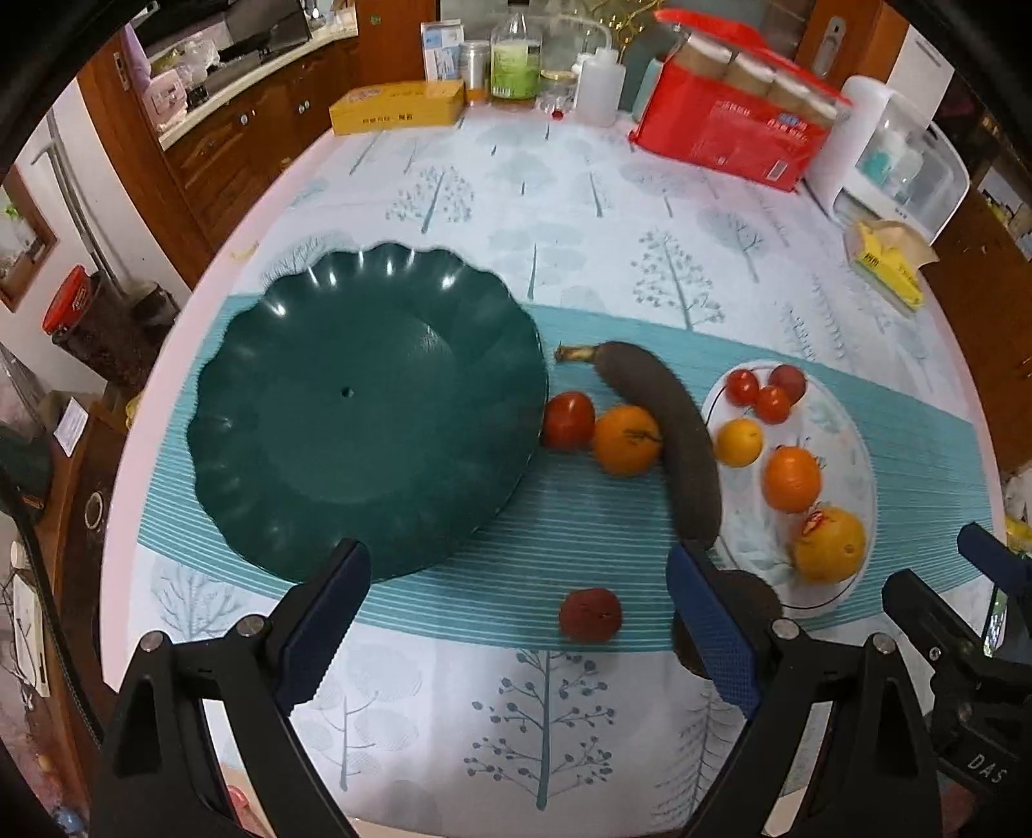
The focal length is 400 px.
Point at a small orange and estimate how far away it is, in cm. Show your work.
Pixel: (629, 440)
Edge pixels: (626, 404), (626, 476)
Apparent size = 476 - 404 = 72 px
Real size: about 4.0 cm
Depth = focal length * real size / apparent size = 400 * 4.0 / 72 = 22.2 cm
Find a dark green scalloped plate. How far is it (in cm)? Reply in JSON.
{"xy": [374, 403], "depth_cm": 23.4}
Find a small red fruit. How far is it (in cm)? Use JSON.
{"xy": [740, 385], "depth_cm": 24.2}
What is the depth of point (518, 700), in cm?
17.9
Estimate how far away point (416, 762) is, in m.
0.159
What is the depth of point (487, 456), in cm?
21.5
